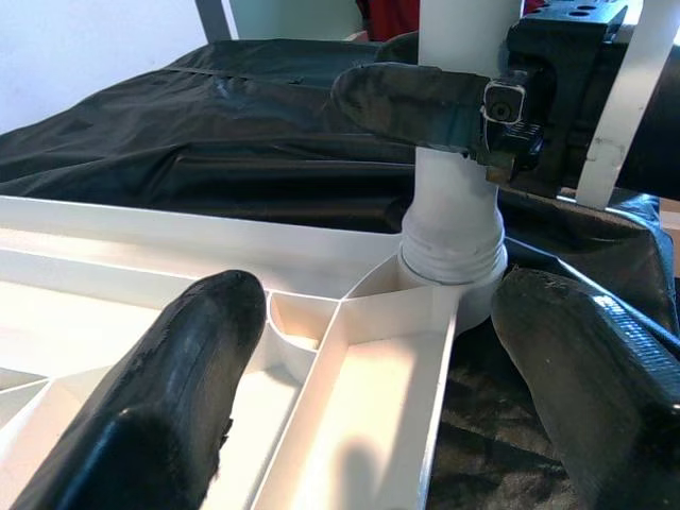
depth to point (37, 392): 20.3 centimetres
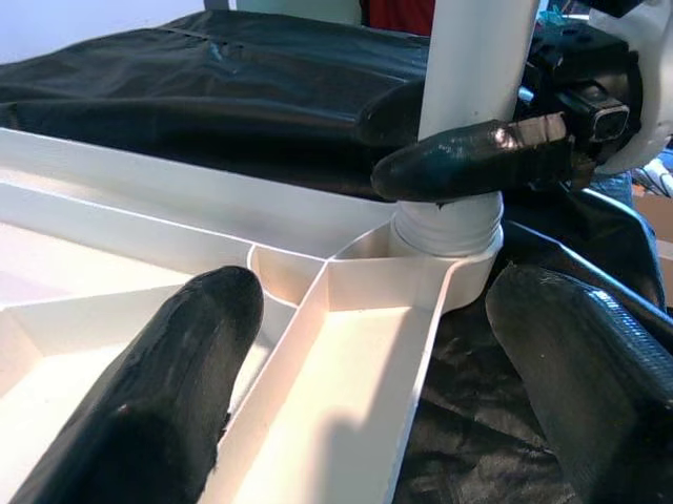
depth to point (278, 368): 16.0 centimetres
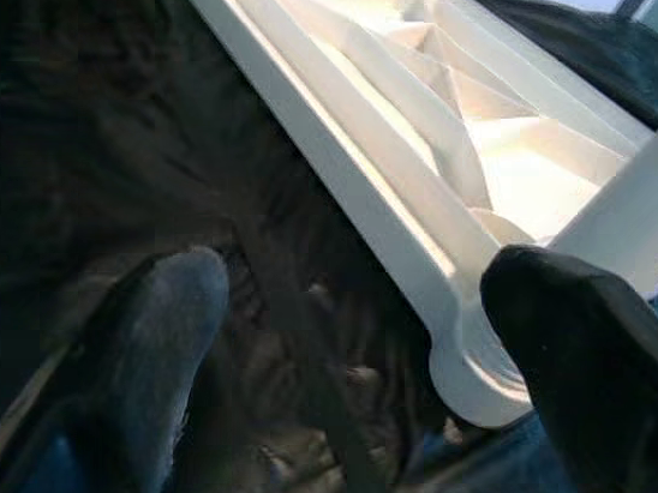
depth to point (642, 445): 6.3 centimetres
